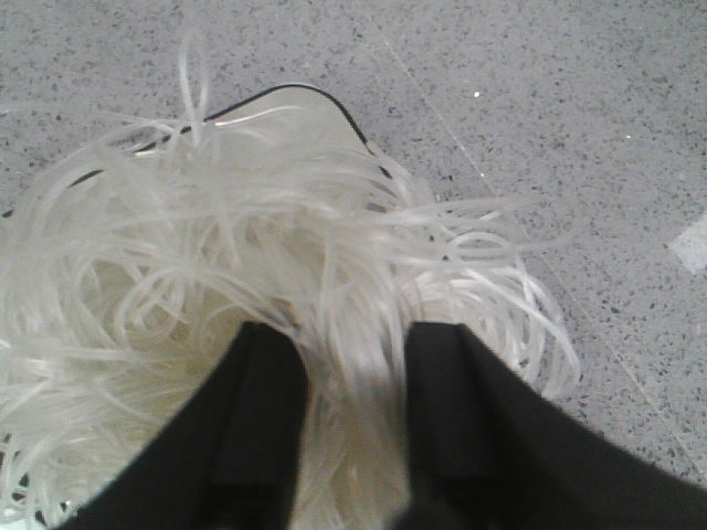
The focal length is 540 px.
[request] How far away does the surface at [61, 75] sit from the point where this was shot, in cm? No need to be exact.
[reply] 23 cm
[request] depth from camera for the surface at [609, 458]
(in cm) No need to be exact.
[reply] 7 cm
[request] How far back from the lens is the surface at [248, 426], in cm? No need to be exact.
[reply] 8 cm
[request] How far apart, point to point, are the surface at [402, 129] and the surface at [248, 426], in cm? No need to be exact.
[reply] 19 cm
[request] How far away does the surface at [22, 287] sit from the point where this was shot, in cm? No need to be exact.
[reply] 13 cm
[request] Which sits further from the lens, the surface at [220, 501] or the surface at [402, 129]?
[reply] the surface at [402, 129]
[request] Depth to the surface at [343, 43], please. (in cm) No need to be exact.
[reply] 26 cm
